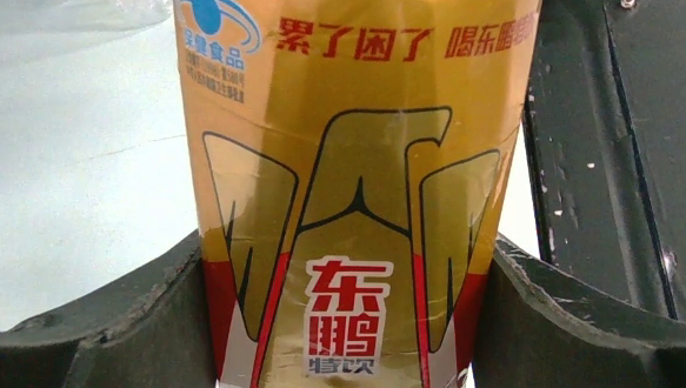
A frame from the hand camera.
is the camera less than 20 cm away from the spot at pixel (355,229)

Yes

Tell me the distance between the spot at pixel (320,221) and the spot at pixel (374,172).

1.3 cm

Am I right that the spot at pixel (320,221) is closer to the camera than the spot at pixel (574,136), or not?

Yes

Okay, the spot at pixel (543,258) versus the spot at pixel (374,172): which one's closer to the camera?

The spot at pixel (374,172)

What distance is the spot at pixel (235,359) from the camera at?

10.9 cm

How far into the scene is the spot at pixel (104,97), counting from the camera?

43.2 cm

